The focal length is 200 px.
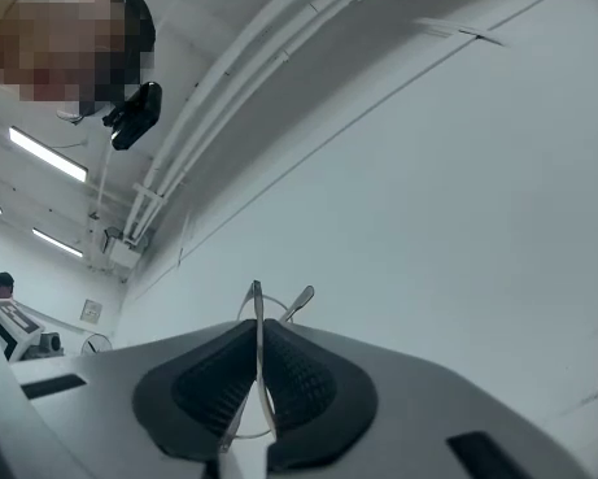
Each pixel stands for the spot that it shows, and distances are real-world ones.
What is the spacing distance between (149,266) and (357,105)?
10.324 ft

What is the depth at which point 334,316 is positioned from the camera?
537 mm

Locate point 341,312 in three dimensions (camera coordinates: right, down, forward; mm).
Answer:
(120, 198, 528)

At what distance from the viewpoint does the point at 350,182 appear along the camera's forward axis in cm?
66.8

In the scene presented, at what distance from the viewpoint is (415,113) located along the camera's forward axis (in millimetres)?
580

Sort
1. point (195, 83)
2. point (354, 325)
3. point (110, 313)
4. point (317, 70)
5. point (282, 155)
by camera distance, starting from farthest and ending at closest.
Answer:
1. point (110, 313)
2. point (195, 83)
3. point (317, 70)
4. point (282, 155)
5. point (354, 325)

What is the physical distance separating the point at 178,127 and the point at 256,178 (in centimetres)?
70.3

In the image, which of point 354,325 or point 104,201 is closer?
point 354,325

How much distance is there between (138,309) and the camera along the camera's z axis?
2121mm

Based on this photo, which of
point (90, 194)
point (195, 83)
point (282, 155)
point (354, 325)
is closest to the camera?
point (354, 325)

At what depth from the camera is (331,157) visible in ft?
2.557

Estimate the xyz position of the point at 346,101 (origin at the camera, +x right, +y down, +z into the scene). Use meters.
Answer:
(0.262, -0.679, 0.861)

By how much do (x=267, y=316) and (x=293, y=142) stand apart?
0.909 metres

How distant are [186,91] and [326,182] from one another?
2.023 m

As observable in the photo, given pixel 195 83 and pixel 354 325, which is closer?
pixel 354 325

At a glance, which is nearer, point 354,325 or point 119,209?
point 354,325

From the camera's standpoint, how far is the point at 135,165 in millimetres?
2020

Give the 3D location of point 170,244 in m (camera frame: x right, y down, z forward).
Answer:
(-1.483, 0.075, 1.976)

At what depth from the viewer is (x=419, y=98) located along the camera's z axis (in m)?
0.585

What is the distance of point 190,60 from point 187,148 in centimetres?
114.0

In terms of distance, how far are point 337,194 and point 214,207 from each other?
3.671 ft

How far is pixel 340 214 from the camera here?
2.138ft

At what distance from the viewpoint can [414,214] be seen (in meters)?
0.495
